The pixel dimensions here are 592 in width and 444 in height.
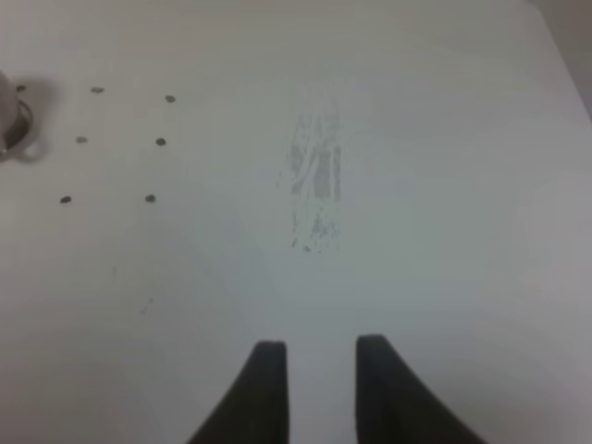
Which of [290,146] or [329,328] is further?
[290,146]

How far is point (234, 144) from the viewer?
509mm

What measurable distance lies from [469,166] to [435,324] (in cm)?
16.5

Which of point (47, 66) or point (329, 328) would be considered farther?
point (47, 66)

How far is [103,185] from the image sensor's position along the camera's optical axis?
47.4 centimetres

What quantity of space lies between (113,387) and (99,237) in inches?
4.93

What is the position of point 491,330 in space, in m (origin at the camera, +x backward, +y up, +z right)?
(-0.401, -0.076, 0.136)

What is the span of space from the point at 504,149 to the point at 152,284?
1.083ft

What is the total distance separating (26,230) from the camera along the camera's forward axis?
44.3cm

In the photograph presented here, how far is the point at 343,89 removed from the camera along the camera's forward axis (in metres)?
0.560

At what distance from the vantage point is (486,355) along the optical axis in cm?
38.9

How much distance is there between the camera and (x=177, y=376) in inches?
14.74

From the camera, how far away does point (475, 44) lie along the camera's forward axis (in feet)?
2.003

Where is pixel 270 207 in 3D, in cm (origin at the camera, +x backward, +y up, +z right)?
(-46.5, 1.3, -2.3)

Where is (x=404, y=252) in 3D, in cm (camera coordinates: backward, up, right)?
(-44.1, -2.3, 8.3)

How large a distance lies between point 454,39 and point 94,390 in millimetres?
497

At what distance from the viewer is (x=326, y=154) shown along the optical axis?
50.4 centimetres

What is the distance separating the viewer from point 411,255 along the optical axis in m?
0.439

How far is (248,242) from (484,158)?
22.7 cm

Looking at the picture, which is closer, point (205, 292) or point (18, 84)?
point (205, 292)

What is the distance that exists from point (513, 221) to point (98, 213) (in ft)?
1.103
